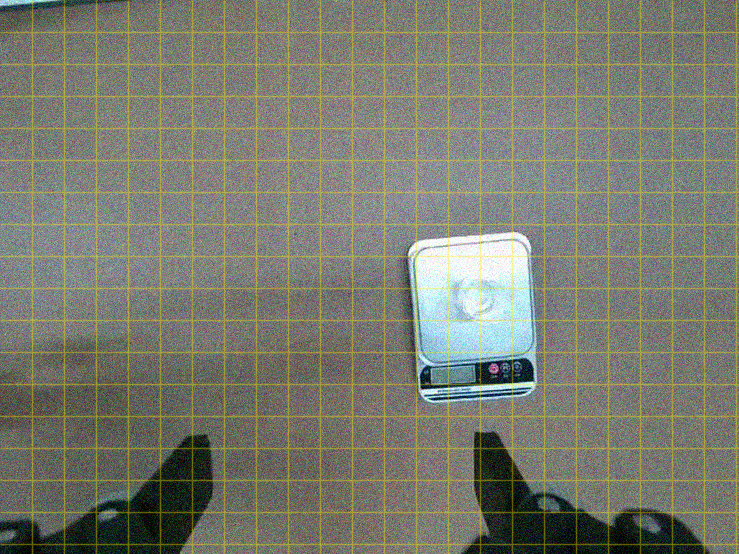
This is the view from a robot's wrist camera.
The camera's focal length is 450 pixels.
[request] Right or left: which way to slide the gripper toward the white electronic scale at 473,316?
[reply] It's right for the white electronic scale at 473,316.
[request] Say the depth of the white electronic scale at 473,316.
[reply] Approximately 53.0 centimetres.
